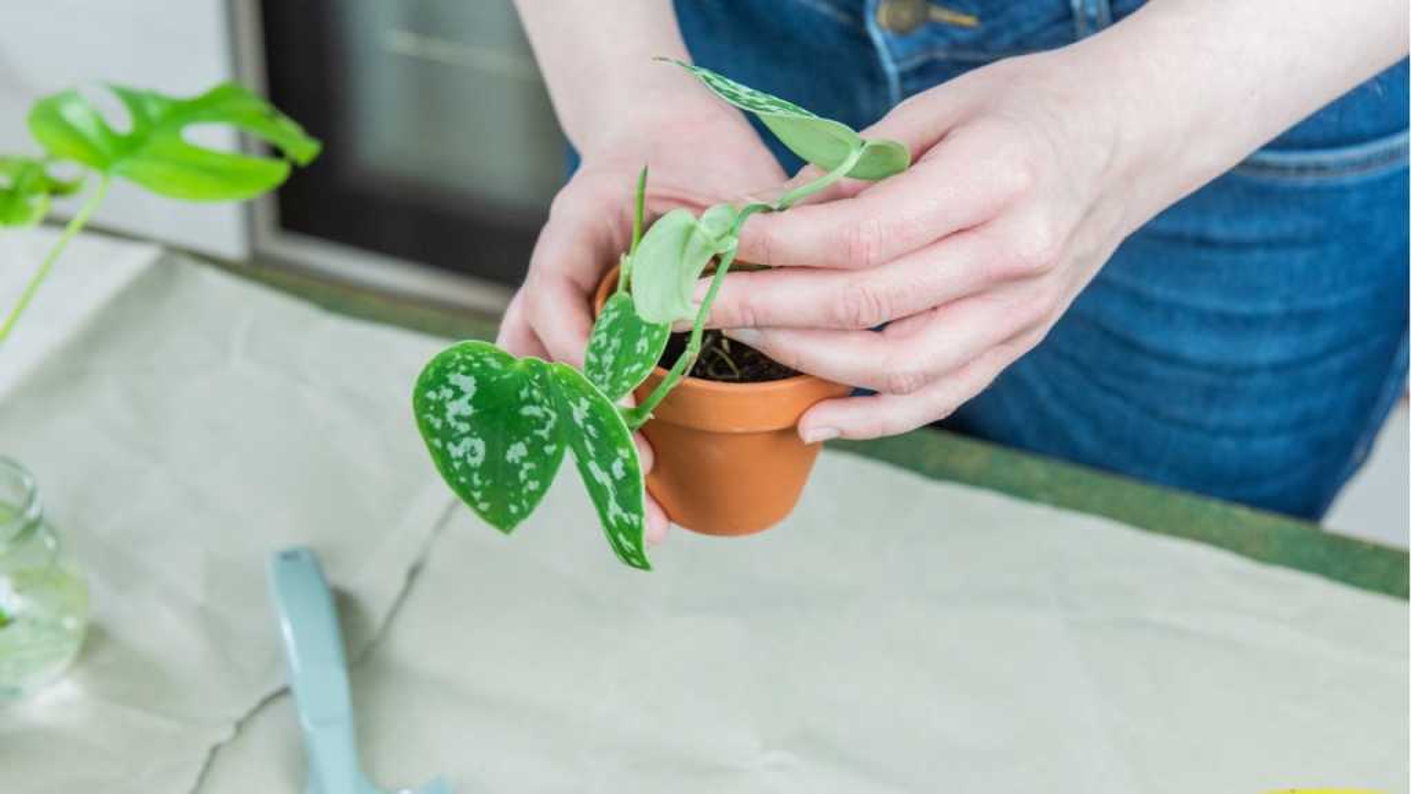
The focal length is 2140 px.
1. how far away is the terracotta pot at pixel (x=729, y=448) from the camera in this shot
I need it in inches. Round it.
26
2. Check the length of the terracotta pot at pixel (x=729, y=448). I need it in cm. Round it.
9
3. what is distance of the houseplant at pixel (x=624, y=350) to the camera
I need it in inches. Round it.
23
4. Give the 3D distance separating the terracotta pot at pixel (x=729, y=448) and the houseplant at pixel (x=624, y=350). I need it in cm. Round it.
8
